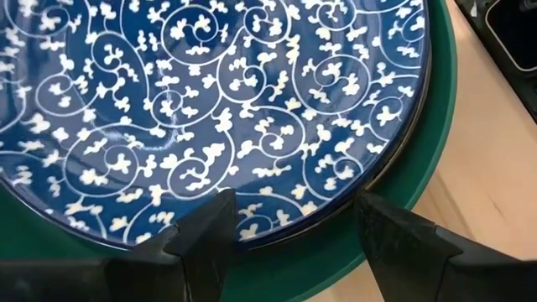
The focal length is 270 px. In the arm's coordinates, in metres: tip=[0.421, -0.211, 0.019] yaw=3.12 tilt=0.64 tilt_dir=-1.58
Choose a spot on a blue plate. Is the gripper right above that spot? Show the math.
Blue plate: pixel (277, 223)
Going straight down, the gripper lands at: (296, 200)
Gap right in the picture ≈ -0.008 m
Gap up in the picture ≈ -0.009 m
Picture right, in the arm's axes = (cos(yaw), sin(yaw)) = (cos(3.12), sin(3.12)) = (-1.000, 0.022)
Picture up, in the arm's axes = (-sin(yaw), cos(yaw)) = (-0.022, -1.000)
Move = gap right × picture right + gap up × picture up = -0.008 × (-1.000, 0.022) + (-0.009) × (-0.022, -1.000) = (0.008, 0.009) m
Goal = tip + move = (0.421, -0.211) + (0.008, 0.009) = (0.429, -0.202) m
Distance to move = √(0.008² + 0.009²) = 0.012 m
Lined up (within 0.02 m)? 0.012 < 0.02, so yes
